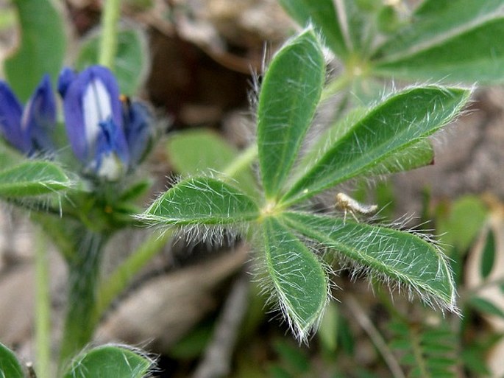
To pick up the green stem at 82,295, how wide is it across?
0.005 m
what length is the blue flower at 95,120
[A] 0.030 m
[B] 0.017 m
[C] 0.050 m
B
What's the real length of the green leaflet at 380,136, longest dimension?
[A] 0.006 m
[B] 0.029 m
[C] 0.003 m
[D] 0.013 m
B
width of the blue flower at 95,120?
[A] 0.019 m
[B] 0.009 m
B
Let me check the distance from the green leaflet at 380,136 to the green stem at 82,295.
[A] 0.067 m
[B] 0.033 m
A
